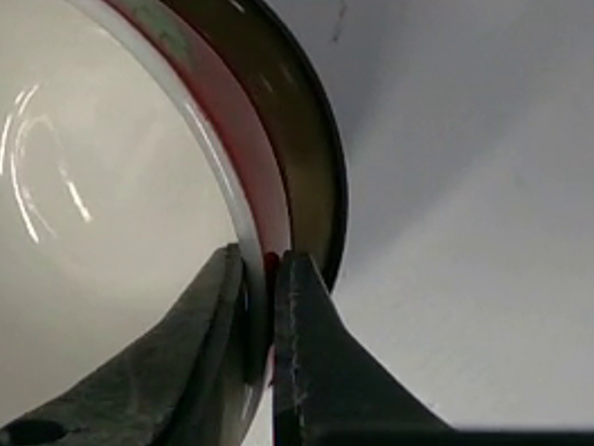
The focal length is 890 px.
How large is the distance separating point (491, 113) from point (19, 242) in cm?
13.7

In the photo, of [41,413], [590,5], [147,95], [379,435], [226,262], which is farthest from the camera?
[590,5]

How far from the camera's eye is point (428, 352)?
0.273m

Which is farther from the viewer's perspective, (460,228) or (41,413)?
(460,228)

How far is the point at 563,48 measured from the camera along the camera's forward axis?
0.253 meters

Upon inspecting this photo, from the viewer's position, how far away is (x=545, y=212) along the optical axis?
0.860ft

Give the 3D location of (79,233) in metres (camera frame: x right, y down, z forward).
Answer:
(-0.050, 0.002, 0.205)

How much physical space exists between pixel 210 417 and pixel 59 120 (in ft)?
0.425

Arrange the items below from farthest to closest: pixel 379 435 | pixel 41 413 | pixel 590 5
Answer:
1. pixel 590 5
2. pixel 41 413
3. pixel 379 435

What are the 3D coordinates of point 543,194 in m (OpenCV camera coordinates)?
(0.073, -0.009, 0.261)

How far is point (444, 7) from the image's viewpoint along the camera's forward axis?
0.254 meters

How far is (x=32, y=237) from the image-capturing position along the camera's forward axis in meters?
0.206

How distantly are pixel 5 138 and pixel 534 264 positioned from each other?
15.5 cm

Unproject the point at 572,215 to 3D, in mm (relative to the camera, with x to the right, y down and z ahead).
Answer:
(81, -3, 261)

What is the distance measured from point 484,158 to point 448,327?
0.171 feet

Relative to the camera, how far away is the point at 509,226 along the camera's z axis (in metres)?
0.264

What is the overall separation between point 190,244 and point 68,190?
0.031 metres

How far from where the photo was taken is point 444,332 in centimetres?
27.1

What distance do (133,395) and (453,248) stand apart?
191 millimetres

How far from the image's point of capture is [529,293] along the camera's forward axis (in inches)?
10.50

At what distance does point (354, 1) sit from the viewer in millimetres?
257

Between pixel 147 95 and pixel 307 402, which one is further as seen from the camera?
pixel 147 95
